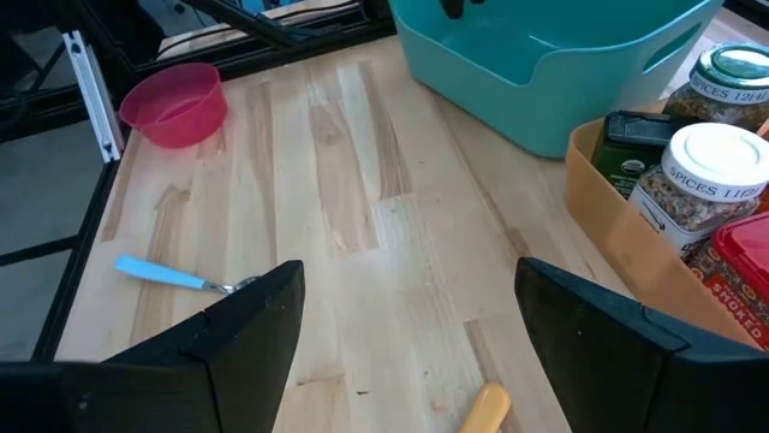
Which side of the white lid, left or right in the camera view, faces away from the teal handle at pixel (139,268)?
right
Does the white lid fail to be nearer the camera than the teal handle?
no
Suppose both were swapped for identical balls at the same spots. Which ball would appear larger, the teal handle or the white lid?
the white lid
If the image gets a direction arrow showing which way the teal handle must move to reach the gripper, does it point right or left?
right
